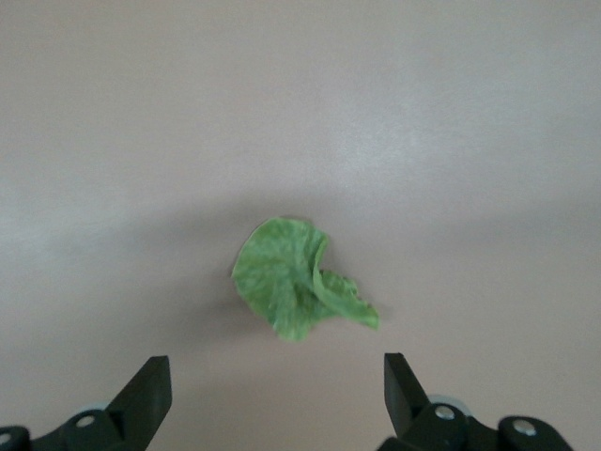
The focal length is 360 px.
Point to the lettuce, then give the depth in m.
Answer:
[296, 280], 0.363 m

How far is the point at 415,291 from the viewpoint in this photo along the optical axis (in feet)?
1.20

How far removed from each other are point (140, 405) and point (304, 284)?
24.8 centimetres

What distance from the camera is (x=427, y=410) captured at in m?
0.11

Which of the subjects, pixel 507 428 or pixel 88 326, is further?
pixel 88 326

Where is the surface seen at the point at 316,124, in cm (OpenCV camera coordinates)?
(1.3, -9.8, 34.9)

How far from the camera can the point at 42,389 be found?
1.277ft

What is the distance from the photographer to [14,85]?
353 millimetres

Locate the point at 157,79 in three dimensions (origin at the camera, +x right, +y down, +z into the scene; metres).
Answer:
(-0.140, -0.142, 0.348)

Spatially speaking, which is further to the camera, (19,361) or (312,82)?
(19,361)

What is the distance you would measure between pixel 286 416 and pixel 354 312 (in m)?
0.14

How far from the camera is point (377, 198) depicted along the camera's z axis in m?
0.35

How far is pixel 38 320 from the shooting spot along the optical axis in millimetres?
380

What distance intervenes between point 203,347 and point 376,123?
0.29m

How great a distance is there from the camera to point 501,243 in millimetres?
356

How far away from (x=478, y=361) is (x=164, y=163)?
37.5cm

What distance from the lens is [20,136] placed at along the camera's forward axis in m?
0.36
